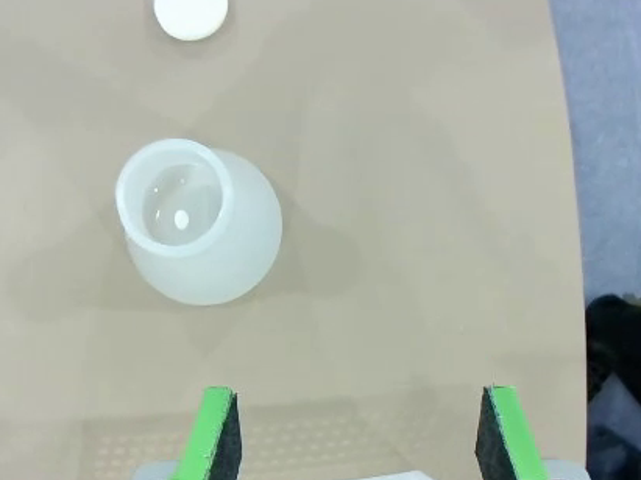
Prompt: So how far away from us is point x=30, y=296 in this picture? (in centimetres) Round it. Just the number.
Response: 37

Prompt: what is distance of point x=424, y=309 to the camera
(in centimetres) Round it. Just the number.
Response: 40

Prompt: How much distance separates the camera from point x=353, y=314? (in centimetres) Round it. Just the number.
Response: 40

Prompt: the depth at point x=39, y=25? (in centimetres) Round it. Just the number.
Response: 38

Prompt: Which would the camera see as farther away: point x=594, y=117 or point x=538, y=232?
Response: point x=594, y=117

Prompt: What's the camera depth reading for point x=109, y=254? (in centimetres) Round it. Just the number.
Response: 38

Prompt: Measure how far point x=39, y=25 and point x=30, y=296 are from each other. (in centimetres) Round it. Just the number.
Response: 21

